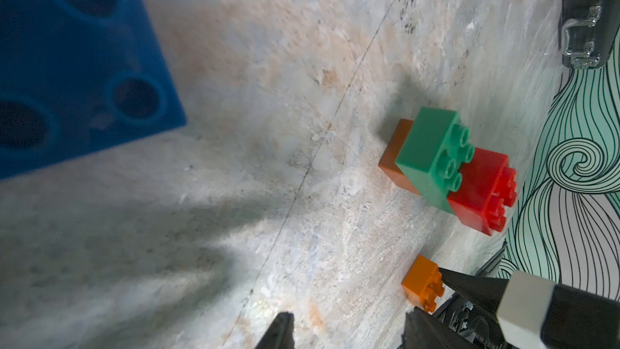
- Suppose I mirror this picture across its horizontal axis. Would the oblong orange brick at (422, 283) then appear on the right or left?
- right
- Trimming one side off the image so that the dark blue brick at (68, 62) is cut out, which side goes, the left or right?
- left
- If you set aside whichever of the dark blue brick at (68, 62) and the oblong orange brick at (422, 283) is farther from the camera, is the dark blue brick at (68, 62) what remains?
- yes
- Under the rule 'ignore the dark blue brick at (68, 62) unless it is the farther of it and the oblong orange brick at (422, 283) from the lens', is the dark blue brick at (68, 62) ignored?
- yes
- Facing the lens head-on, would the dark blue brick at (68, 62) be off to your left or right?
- right
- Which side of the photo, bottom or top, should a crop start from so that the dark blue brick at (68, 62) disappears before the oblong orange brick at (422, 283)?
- top
